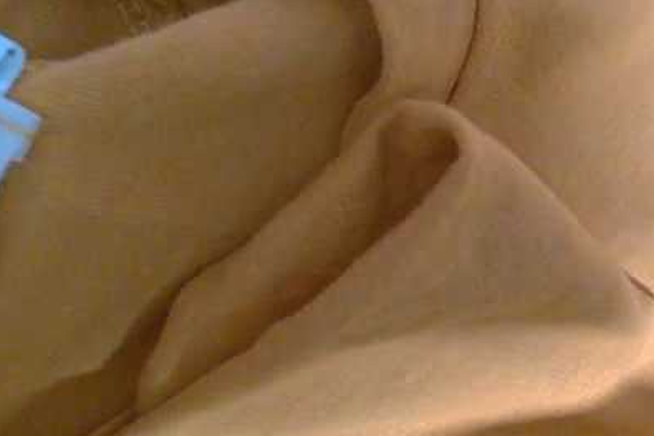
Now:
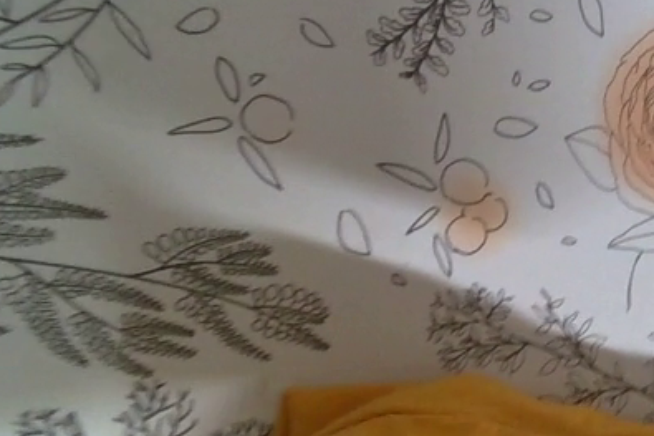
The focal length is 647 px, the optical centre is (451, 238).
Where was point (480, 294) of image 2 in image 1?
out of view
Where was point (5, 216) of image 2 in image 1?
out of view
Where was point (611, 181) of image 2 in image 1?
out of view
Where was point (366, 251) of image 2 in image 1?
out of view
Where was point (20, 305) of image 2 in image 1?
out of view
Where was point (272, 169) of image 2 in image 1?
out of view
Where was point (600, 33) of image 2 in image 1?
out of view
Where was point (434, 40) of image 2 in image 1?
out of view
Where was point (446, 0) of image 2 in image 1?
out of view
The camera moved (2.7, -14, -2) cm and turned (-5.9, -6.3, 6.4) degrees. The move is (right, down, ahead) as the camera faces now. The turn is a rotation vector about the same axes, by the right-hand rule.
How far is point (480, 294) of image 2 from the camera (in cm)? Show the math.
In image 1: out of view, so can't triangulate
Depth ≈ 12.5 cm
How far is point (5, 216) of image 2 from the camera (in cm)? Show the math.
In image 1: out of view, so can't triangulate
Depth ≈ 9.3 cm
